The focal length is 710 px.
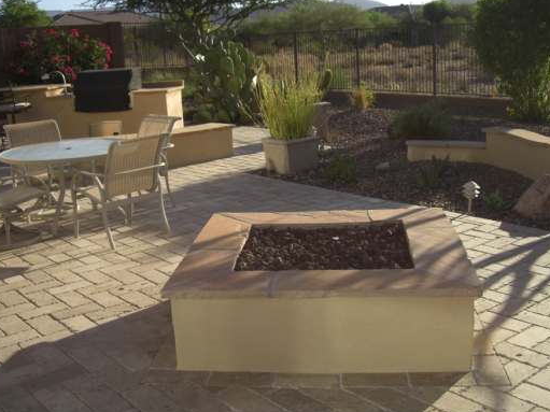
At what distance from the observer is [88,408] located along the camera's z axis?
10.8 feet

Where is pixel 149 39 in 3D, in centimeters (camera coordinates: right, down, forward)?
(-388, -514, 2192)

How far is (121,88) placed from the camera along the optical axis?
1135 centimetres

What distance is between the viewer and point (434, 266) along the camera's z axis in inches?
144

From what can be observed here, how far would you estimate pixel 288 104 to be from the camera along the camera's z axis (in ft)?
28.1

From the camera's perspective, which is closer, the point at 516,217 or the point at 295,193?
the point at 516,217

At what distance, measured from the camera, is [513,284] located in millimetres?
4648

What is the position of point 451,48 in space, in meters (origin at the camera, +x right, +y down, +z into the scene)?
(3.29, -2.93, 13.26)

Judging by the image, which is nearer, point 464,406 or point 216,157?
point 464,406

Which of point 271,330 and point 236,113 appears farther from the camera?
point 236,113

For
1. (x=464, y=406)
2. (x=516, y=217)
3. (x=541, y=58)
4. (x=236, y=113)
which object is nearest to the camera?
(x=464, y=406)

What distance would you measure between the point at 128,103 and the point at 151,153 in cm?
577

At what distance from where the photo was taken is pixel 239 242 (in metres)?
4.24

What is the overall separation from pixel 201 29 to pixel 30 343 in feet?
50.2

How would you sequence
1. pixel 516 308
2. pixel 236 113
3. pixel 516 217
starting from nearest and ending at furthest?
pixel 516 308
pixel 516 217
pixel 236 113

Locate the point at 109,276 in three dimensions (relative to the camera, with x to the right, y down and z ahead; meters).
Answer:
(-1.20, 0.52, 5.17)

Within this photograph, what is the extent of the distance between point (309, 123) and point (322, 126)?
64.7 inches

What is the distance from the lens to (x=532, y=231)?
5784mm

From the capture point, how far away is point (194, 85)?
16687 millimetres

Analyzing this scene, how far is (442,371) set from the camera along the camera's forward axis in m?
3.53

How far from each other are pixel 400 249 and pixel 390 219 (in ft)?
1.53

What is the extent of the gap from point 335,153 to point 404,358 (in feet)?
19.5

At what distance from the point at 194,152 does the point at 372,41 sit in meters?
6.45
